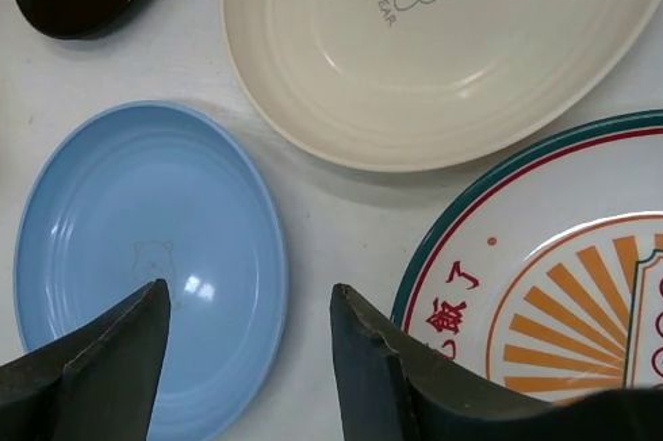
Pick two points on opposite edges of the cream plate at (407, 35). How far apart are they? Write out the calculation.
Physical span ≈ 18.0 cm
Edges: (227, 37), (636, 37)
Span in the image = 636 − 227 = 409 px
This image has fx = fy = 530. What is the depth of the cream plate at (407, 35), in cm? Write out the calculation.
Depth = focal length × physical span / span in the image = 530 × 18.0 / 409 = 23.3 cm
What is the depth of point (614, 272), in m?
0.206
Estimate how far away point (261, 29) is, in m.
0.287
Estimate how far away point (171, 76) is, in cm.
32.3
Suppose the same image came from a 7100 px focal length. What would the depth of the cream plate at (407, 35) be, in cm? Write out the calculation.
Depth = focal length × physical span / span in the image = 7100 × 18.0 / 409 = 312.5 cm
